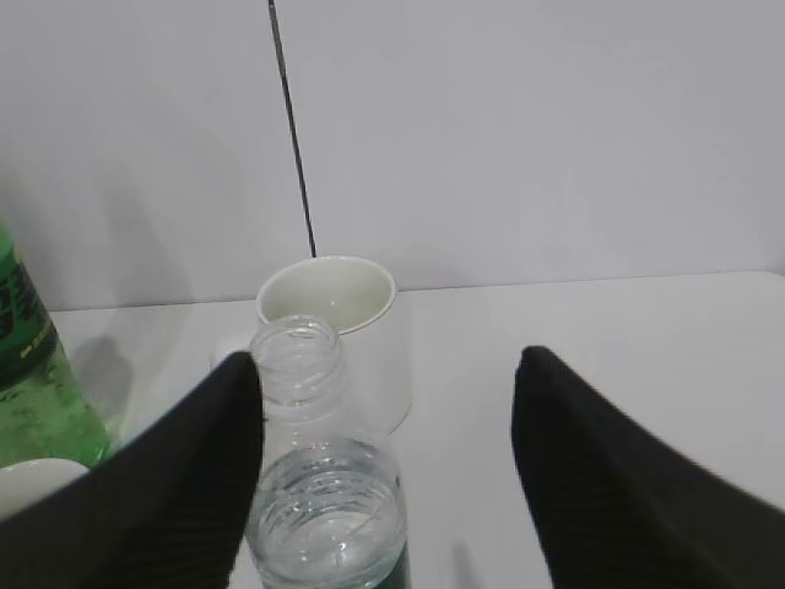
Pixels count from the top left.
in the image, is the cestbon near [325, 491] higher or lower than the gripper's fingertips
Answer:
lower
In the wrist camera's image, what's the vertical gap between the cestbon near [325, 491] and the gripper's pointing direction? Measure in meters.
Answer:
0.066 meters down
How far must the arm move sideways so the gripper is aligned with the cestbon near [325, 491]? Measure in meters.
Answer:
0.019 meters to the left
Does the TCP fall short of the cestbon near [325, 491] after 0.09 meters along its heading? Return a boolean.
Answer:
false
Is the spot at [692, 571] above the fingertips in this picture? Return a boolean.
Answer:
false
